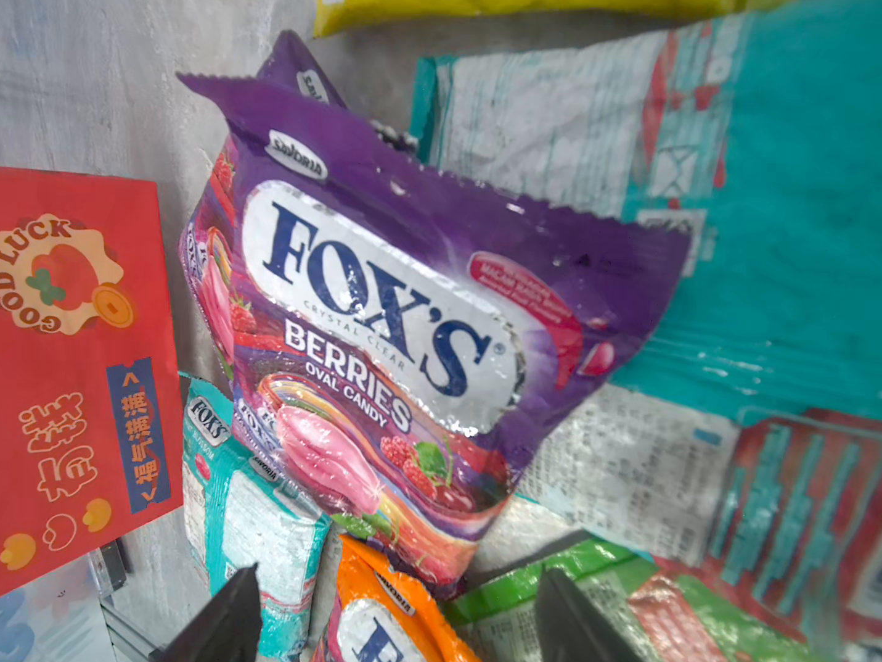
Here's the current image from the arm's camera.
**how much further does the gripper need to advance to be level with the purple packet @ (383,318)
In cm, please. No need to be exact.**
Approx. 5 cm.

**how much further does the gripper need to advance to be level with the orange packet @ (402,639)
In cm, please. No need to be exact.**
Approx. 4 cm.

**how much further does the gripper need to advance to be level with the small teal packet @ (249,529)
In cm, please. No need to be exact.**
Approx. 10 cm.

**Sideways distance, fingertips to the small teal packet @ (249,529)? In cm, please. No need to be exact.**
Left by 8 cm.

**Tell me how to nudge the arm so it's aiming right at the green packet @ (736,651). In cm, please. No need to be exact.**
Right by 9 cm; down by 3 cm.

**For alignment with the purple packet @ (383,318), how should the TCP move sideways and vertically in the tool frame? In cm, please. No need to be exact.**
Left by 0 cm; up by 4 cm.

